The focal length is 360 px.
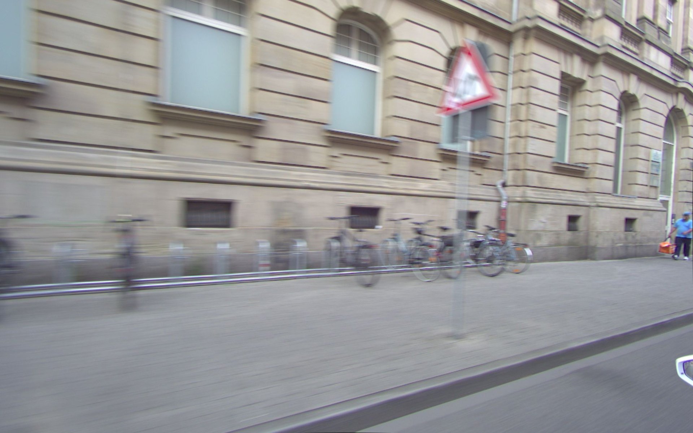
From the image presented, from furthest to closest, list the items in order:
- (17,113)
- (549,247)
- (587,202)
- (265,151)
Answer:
(587,202) > (549,247) > (265,151) > (17,113)

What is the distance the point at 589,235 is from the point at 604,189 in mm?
1900

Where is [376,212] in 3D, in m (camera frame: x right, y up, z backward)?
(0.65, 0.16, -8.35)

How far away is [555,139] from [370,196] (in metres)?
8.06

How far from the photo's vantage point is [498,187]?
1041 cm

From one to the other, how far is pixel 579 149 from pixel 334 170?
906 centimetres

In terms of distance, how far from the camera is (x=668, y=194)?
15998 millimetres

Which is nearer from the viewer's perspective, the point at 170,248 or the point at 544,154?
the point at 170,248

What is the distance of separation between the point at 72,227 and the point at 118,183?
35.0 inches

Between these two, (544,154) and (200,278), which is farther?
(544,154)

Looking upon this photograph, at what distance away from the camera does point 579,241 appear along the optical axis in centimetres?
1158

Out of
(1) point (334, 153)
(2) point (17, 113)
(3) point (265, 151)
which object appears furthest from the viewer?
(1) point (334, 153)

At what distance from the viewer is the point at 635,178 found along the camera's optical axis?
13440 millimetres

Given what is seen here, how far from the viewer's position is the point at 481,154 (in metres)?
10.2

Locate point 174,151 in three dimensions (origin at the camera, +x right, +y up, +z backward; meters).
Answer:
(-3.12, 1.16, -6.35)

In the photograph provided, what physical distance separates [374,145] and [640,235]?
38.1 feet

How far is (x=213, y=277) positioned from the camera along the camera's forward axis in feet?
20.3

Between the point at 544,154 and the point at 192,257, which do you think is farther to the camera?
the point at 544,154

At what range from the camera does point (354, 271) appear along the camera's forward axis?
6.42m

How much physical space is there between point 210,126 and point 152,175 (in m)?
1.39

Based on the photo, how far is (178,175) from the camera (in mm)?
6138

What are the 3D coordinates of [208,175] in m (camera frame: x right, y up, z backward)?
(-2.55, 0.75, -6.45)

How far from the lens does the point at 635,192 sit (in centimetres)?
1347
